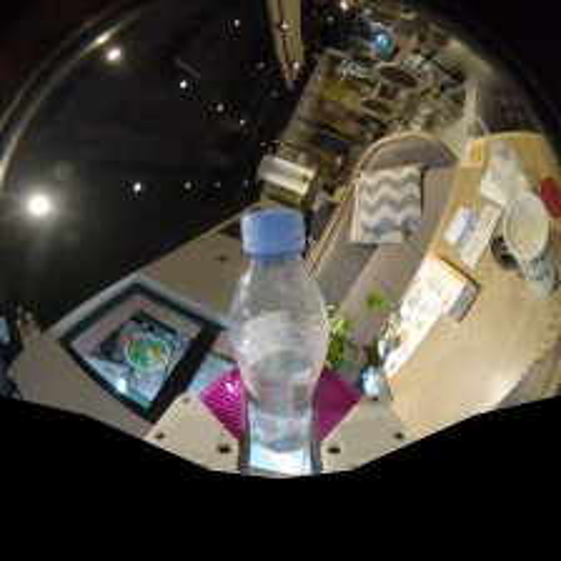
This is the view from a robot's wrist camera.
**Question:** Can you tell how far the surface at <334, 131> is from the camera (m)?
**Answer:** It's about 4.99 metres away.

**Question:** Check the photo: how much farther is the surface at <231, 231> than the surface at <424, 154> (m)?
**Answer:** Just about 3.29 metres.

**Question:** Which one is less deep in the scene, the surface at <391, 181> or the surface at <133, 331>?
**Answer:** Looks like the surface at <391, 181>.

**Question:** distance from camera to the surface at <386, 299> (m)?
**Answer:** 1.01 metres.

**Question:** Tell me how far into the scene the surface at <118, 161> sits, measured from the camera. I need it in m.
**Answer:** About 1.57 metres.

